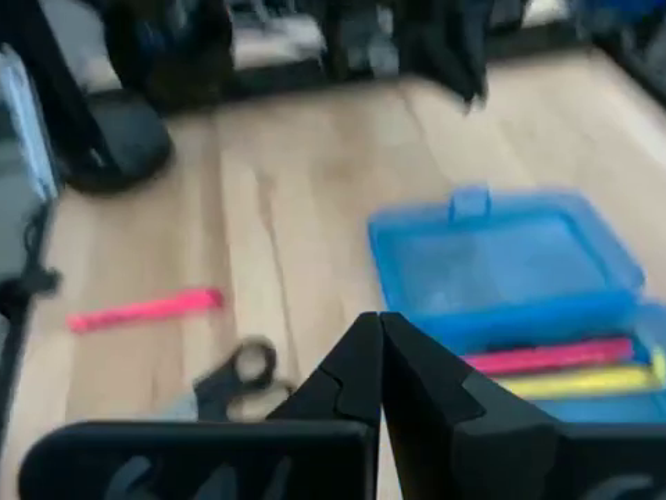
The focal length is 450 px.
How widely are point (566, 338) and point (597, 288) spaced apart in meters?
0.063

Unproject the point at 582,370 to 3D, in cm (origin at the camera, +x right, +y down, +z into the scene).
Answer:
(19.1, 9.2, 34.1)

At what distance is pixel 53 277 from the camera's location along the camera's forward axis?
405 mm

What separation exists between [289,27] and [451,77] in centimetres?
36.6

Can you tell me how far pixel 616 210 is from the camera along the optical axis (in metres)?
0.446

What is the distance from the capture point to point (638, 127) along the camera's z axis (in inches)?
20.44

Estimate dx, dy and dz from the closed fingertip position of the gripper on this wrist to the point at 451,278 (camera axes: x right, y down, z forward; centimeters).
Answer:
(9.6, 0.6, 29.4)

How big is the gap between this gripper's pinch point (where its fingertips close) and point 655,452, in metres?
0.077

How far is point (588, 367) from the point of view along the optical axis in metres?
0.342

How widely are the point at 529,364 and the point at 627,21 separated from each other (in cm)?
53.5

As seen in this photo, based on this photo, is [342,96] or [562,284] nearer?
[562,284]

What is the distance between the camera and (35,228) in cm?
44.3

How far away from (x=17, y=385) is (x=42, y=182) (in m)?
0.211

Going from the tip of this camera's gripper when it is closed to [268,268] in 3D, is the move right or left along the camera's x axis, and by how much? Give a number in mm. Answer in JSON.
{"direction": "left", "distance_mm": 70}

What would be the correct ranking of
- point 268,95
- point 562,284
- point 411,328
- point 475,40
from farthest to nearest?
point 268,95, point 562,284, point 475,40, point 411,328

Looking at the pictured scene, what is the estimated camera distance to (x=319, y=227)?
1.446ft

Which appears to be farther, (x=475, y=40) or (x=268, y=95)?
(x=268, y=95)

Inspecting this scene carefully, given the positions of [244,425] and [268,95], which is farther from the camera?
[268,95]

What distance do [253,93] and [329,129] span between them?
11.2 centimetres

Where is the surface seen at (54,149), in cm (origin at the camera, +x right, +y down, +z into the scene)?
(-28.8, -10.4, 46.3)

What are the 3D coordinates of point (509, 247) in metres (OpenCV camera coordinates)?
(0.166, -0.002, 0.421)

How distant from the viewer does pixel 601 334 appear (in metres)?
0.356

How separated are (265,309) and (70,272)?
0.619ft

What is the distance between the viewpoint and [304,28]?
627 millimetres

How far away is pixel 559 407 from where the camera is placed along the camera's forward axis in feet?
1.080

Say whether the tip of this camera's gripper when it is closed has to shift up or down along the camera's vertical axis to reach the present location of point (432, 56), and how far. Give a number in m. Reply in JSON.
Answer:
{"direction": "up", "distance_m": 0.173}

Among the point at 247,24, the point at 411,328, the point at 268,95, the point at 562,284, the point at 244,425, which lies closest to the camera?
the point at 244,425
